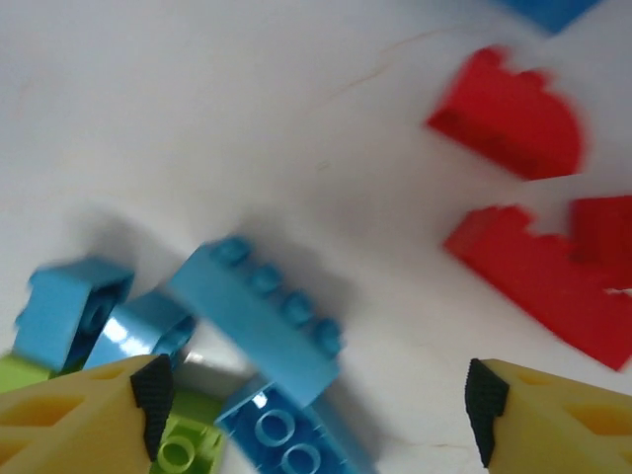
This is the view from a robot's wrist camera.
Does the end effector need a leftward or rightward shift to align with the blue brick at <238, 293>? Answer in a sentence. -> In the photo, the blue brick at <238, 293> is found to the left of the gripper.
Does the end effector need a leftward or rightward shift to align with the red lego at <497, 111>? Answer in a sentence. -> In the photo, the red lego at <497, 111> is found to the right of the gripper.
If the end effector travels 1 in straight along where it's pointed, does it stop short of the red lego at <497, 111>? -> yep
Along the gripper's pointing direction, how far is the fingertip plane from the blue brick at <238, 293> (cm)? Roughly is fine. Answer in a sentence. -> The remaining forward travel before the fingers are even with the blue brick at <238, 293> is 4 cm.
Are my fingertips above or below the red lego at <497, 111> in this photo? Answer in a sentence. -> The fingertips appear below the red lego at <497, 111> in the photo.
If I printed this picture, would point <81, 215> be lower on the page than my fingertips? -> Nope.
